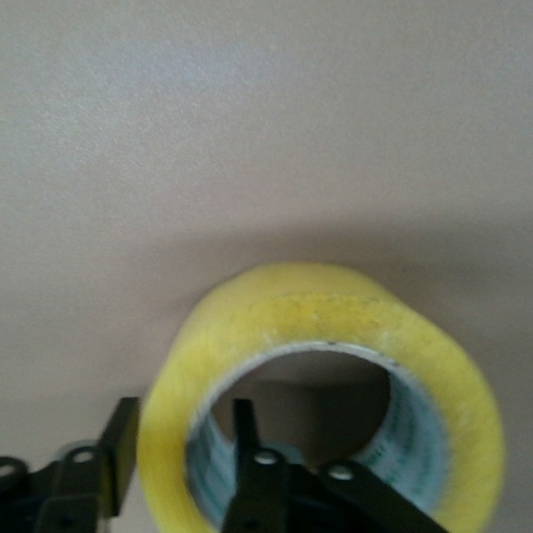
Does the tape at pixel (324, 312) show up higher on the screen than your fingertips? Yes.
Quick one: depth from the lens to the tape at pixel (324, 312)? Approximately 4.8 inches.
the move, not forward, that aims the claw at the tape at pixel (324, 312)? 1.6 inches to the right, 2.0 inches up.
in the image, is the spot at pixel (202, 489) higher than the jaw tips No.
